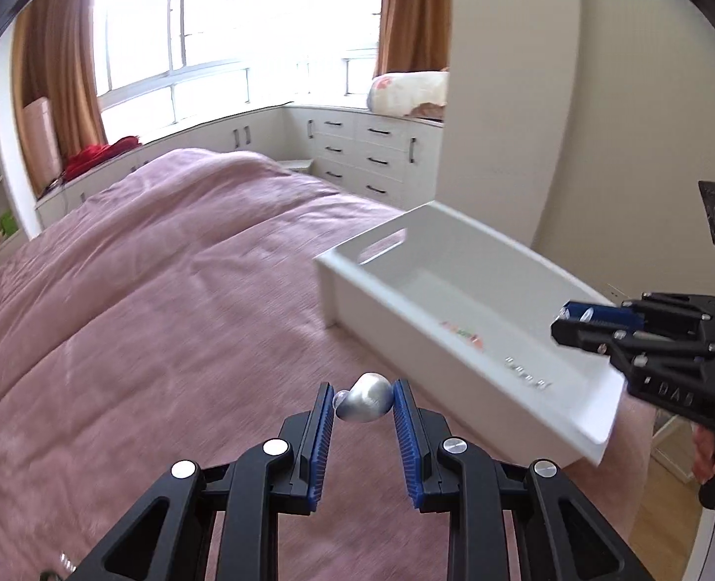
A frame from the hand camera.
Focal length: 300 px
Query: Depth of the white bin located at (460, 320) from the viewer? Reply in plain English.
Result: The white bin located at (460, 320) appears at a camera distance of 352 mm.
Query: Answer this for the image: point (182, 228) closer to the camera than point (524, 143)?
Result: yes
Query: What distance separates point (182, 329) from the camera? Reply in plain English.
Result: The photo places point (182, 329) at a depth of 343 mm.
Query: What depth would a depth sensor at the camera report for point (314, 340)? Reply in plain English.
Result: From where the picture was taken, point (314, 340) is about 324 mm away.
Query: Looking at this photo, is point (437, 288) farther from the camera than point (174, 392)?
Result: yes
Query: What's the z-distance of point (298, 197) from the camera? Reply in plain English.
Result: The camera sees point (298, 197) at a depth of 613 mm.
